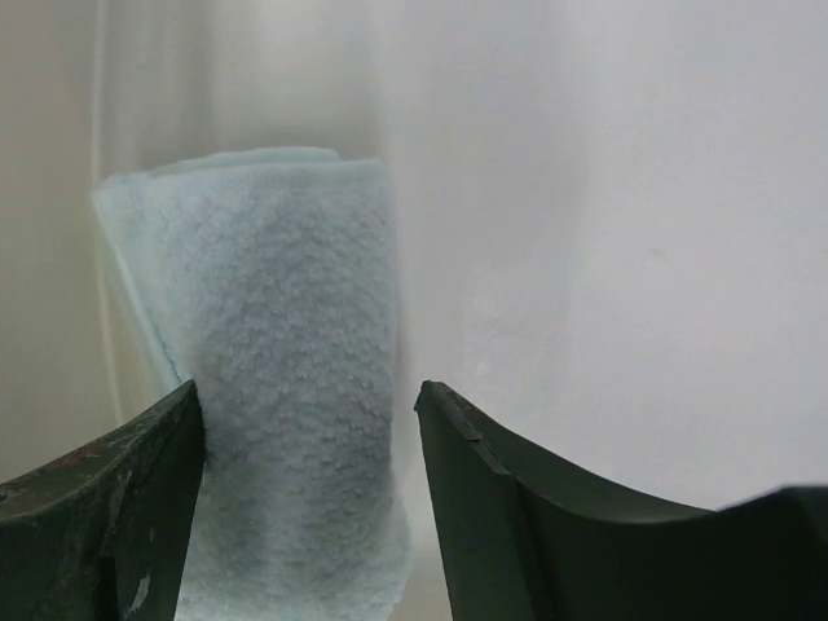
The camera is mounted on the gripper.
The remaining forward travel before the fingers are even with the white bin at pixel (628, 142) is 6.0 centimetres.
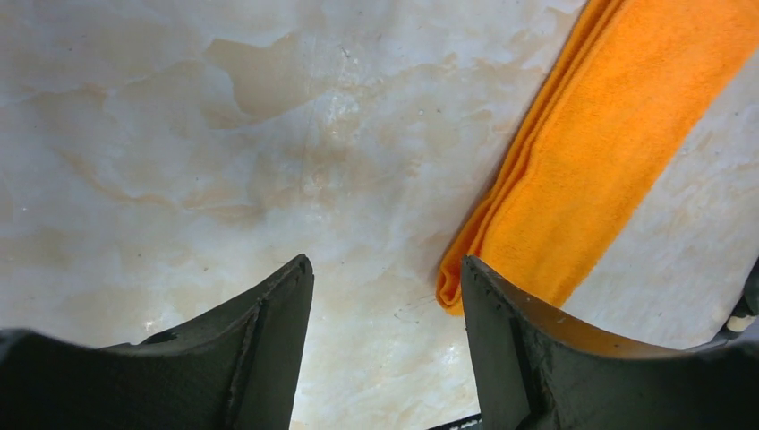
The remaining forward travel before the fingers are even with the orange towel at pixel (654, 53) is 12.5 centimetres.
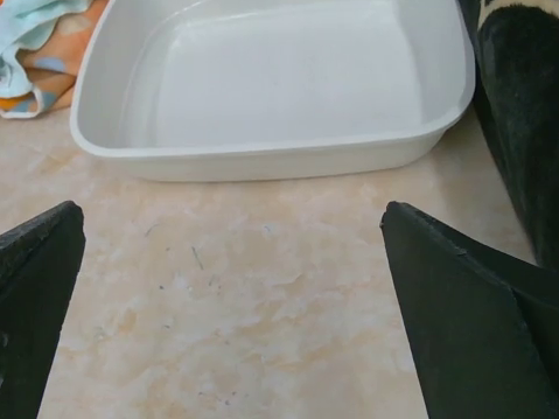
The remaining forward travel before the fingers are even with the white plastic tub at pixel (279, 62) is 34.4 centimetres.
